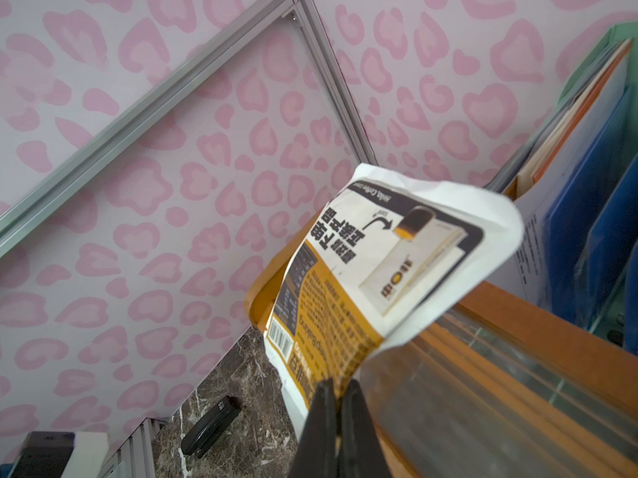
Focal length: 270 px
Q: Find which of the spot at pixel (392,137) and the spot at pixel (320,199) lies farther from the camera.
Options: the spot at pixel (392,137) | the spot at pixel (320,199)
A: the spot at pixel (320,199)
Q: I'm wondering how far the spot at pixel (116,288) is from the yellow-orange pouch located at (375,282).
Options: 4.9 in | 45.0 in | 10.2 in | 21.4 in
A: 21.4 in
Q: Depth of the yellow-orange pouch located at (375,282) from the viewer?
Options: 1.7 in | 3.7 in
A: 3.7 in
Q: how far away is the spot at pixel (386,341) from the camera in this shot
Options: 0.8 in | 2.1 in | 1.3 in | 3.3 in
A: 3.3 in
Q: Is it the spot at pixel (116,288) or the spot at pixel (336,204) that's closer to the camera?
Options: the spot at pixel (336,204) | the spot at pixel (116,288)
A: the spot at pixel (336,204)
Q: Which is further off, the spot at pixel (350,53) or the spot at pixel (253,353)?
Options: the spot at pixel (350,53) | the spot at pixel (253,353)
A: the spot at pixel (253,353)
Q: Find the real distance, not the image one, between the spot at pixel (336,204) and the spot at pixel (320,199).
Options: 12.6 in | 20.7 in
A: 20.7 in
